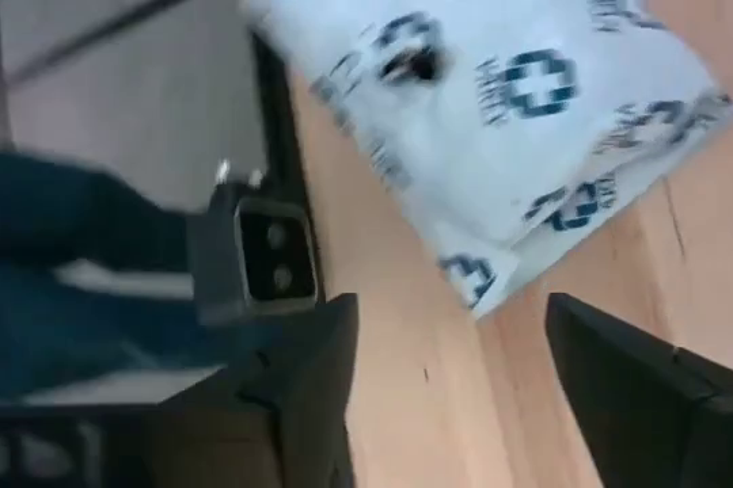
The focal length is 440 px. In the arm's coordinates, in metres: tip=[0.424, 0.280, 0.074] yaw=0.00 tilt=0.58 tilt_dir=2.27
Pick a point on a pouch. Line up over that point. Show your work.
Pouch: at (492, 122)
Spot straight below the gripper: (517, 305)
Offset right in the image ≈ -0.001 m
Offset up in the image ≈ 0.060 m
Image right, in the arm's axes = (cos(yaw), sin(yaw)) = (cos(0.00), sin(0.00)) = (1.000, 0.000)
Image up, in the arm's axes = (-sin(yaw), cos(yaw)) = (0.000, 1.000)
Move = offset right × image right + offset up × image up = -0.001 × (1.000, 0.000) + 0.060 × (0.000, 1.000) = (-0.001, 0.060) m
New position = tip + move = (0.424, 0.280) + (-0.001, 0.060) = (0.423, 0.340) m
Distance to move = √((-0.001)² + 0.060²) = 0.060 m
Lined up before moving (within 0.02 m)? 0.060 ≥ 0.02, so no
